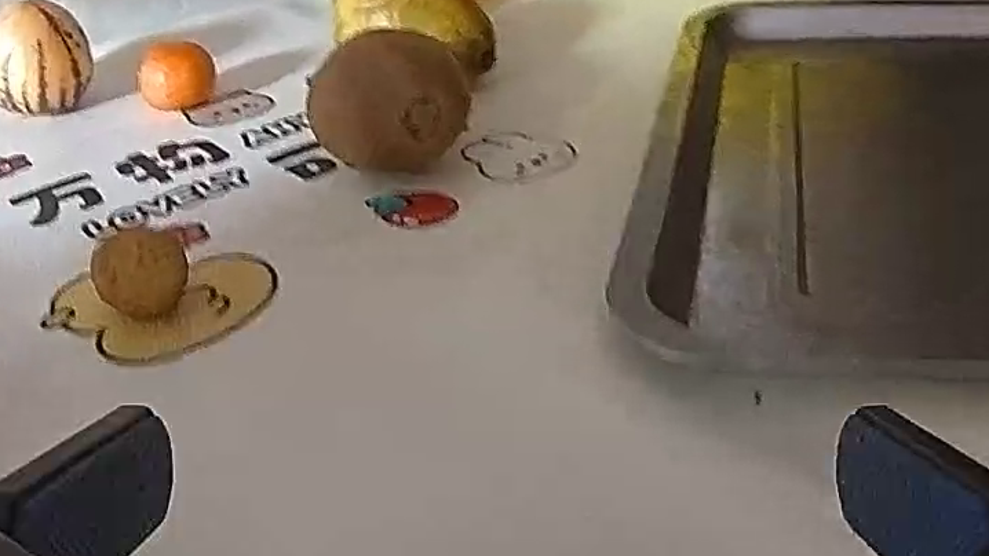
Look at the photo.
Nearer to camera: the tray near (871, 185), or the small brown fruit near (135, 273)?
The small brown fruit
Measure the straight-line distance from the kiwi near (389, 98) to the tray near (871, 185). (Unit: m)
Around 0.169 meters
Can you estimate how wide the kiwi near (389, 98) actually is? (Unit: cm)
Around 5.6 centimeters
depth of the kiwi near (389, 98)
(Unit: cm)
Around 34.6 centimeters
